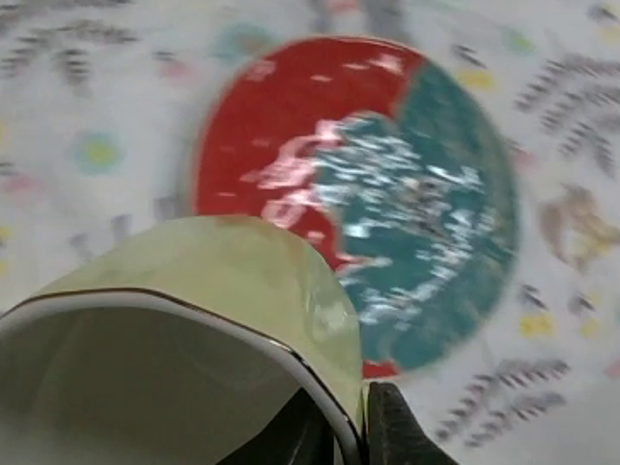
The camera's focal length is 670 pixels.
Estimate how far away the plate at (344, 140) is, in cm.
40.7
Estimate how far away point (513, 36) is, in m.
0.475
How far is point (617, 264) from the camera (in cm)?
48.7
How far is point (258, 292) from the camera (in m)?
0.122
